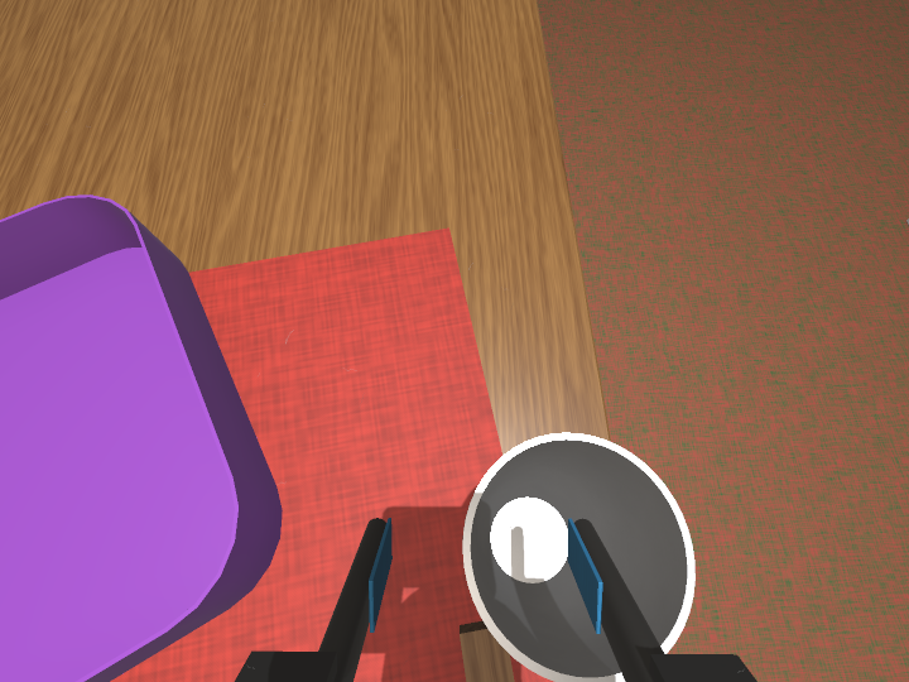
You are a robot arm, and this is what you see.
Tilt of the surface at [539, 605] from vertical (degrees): 12
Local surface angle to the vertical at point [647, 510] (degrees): 2
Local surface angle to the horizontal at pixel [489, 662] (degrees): 0
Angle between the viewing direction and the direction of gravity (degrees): 22
